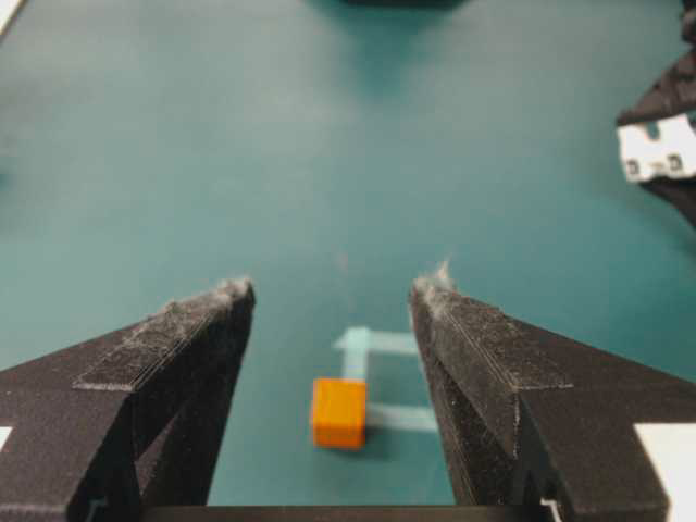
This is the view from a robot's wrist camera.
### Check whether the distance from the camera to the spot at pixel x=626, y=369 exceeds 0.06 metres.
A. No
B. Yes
B

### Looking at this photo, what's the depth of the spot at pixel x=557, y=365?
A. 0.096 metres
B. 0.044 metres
A

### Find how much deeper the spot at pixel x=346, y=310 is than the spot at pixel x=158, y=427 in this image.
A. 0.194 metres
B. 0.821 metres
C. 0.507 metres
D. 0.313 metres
D

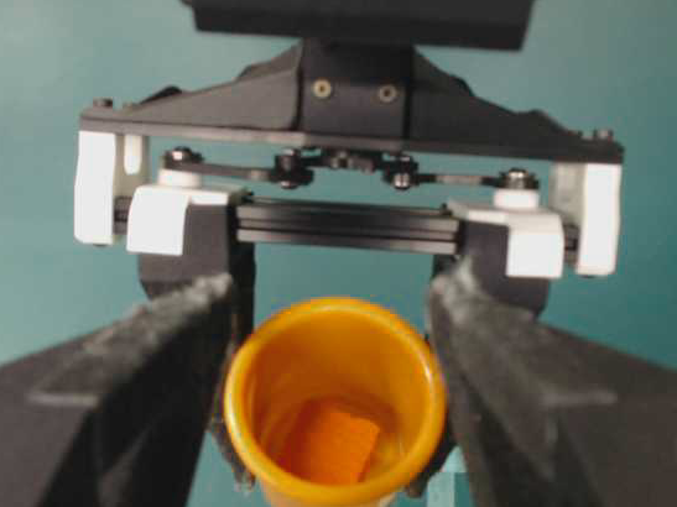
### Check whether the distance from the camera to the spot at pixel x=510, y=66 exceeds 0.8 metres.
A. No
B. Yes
A

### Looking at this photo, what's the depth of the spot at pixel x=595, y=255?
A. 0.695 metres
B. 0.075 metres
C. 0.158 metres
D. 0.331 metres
C

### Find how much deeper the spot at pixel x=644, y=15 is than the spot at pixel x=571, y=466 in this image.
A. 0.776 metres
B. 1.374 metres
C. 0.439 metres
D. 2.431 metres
C

